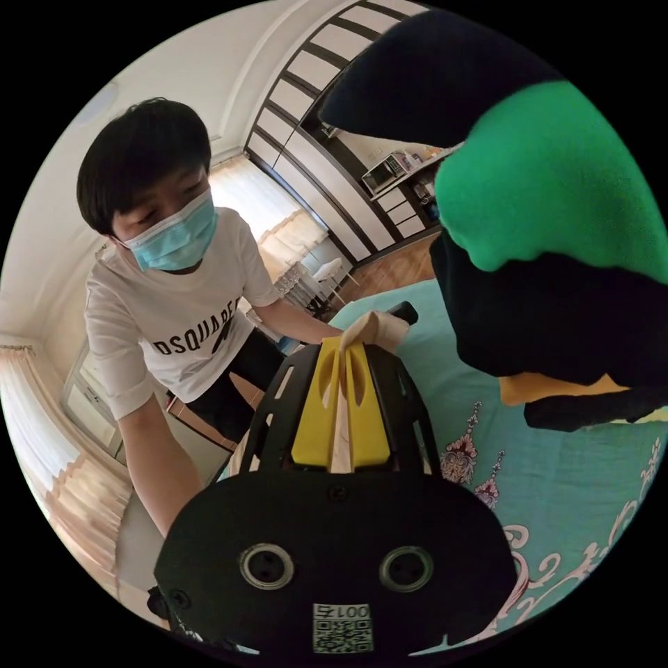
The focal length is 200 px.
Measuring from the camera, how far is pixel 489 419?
22.1cm

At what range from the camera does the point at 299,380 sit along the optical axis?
86 mm

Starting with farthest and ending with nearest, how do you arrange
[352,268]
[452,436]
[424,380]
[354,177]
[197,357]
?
[352,268]
[354,177]
[197,357]
[424,380]
[452,436]

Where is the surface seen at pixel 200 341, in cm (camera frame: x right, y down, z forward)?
(-40.6, 0.2, 50.3)

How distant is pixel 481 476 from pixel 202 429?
9.227ft

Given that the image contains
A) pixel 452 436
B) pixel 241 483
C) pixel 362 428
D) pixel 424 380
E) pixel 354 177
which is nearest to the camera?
pixel 241 483

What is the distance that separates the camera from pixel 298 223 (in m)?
3.028

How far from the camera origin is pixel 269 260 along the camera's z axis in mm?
2817

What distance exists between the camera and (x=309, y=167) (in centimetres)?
241.4

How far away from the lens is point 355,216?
272.9cm

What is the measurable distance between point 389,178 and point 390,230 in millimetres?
774

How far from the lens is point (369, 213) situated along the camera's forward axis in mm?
2560

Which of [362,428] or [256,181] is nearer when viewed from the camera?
[362,428]

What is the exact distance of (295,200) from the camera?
3.003 m

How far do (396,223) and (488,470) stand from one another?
9.774ft

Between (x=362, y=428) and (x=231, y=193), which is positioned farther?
(x=231, y=193)

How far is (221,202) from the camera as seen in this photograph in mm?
2339

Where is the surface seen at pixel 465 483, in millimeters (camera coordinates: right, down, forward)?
(172, 190, 185)

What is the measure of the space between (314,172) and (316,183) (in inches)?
7.87

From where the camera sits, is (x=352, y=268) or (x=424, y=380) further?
(x=352, y=268)

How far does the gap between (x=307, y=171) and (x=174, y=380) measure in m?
3.504

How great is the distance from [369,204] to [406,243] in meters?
0.791

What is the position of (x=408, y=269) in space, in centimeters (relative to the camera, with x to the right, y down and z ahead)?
(85.8, -84.3, 215.0)
